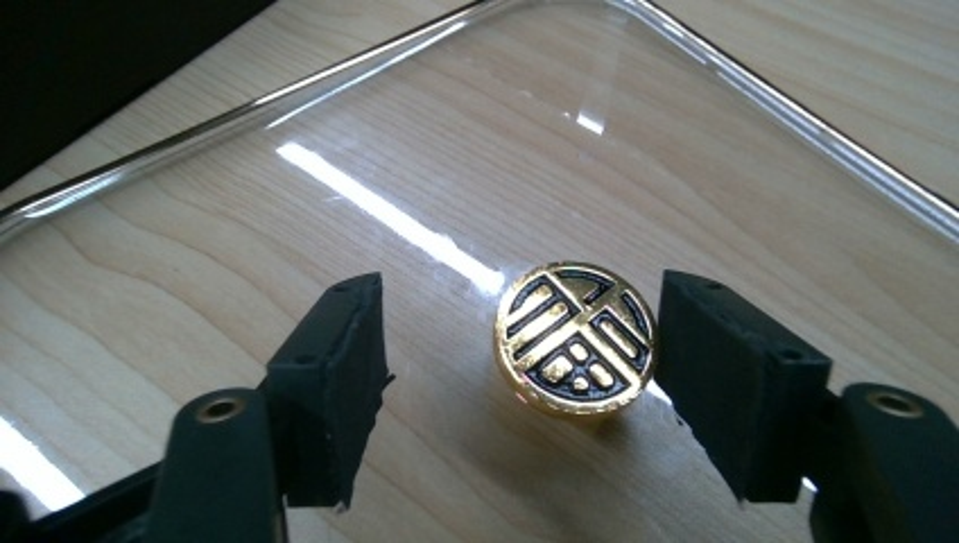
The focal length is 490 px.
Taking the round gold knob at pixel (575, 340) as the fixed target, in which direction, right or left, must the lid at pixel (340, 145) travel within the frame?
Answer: right
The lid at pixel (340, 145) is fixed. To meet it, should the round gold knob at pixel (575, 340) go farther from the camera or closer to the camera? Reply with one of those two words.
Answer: farther
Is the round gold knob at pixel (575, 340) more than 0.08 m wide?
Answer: nope
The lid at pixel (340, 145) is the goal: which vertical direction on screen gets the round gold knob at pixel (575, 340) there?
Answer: up
